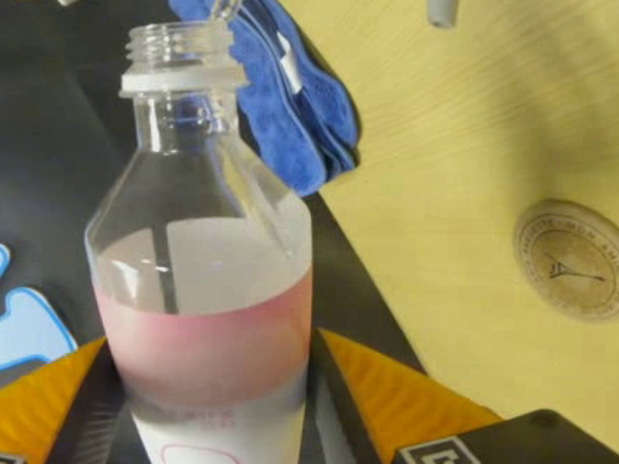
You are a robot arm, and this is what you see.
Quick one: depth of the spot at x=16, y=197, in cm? 45.9 centimeters
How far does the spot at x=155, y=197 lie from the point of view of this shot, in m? 0.098 meters
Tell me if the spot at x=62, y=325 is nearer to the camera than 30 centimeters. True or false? False
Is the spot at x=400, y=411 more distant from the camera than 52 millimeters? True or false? True
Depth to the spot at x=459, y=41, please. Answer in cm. 23.8 centimeters
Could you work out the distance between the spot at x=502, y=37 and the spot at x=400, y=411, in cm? 21.0 centimeters
